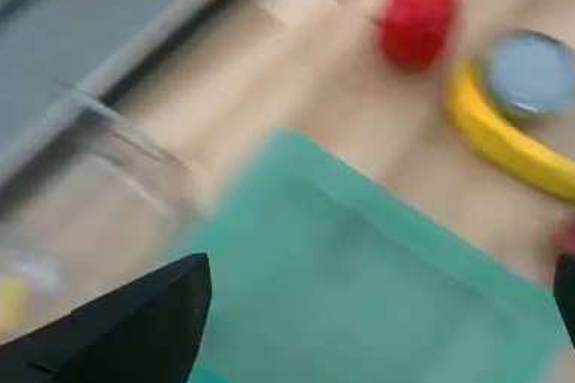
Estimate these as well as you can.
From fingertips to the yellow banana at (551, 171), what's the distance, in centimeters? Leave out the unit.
34.4
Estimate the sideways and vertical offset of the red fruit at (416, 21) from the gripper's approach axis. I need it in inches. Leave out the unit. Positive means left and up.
-2.0, 1.7
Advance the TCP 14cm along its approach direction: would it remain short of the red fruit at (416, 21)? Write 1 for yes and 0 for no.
1
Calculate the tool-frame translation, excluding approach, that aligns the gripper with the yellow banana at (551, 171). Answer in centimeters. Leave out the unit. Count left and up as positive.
-16.4, -7.4
